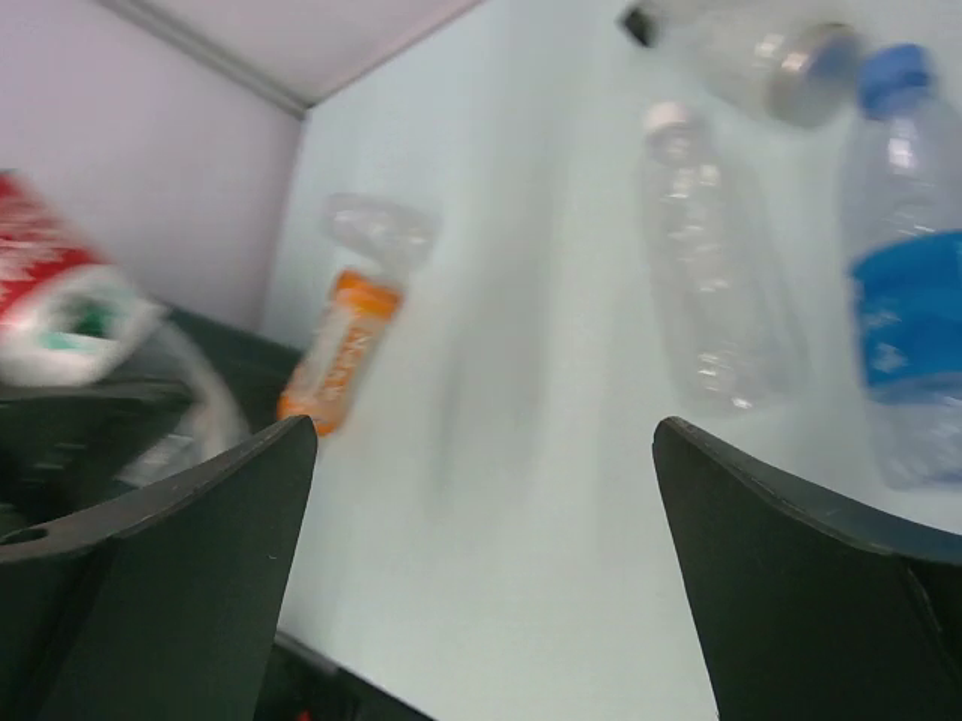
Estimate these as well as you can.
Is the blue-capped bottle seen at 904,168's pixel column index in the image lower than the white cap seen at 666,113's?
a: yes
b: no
b

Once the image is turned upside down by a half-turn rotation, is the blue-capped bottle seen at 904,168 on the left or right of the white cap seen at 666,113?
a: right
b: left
b

